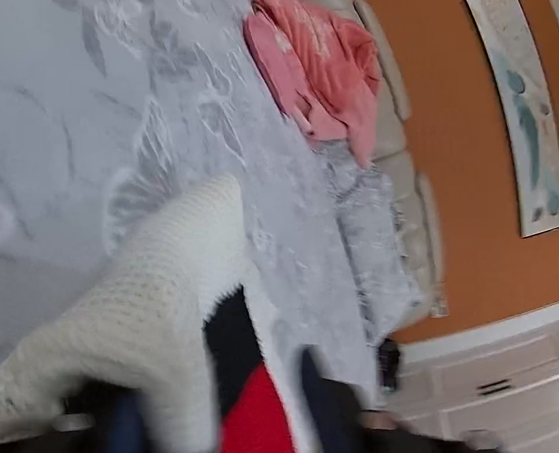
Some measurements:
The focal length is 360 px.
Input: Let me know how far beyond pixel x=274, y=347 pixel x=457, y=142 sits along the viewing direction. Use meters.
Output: My estimate is 1.37 m.
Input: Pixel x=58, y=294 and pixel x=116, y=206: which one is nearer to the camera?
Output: Pixel x=58, y=294 is closest.
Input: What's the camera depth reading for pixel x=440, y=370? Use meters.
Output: Close to 2.09 m.
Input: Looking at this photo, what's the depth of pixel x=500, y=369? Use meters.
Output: 1.87 m from the camera.
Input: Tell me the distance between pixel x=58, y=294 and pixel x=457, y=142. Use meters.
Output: 1.97 m
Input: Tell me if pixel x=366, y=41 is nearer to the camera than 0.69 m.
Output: No.
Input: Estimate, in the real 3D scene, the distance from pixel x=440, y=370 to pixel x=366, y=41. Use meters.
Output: approx 2.01 m
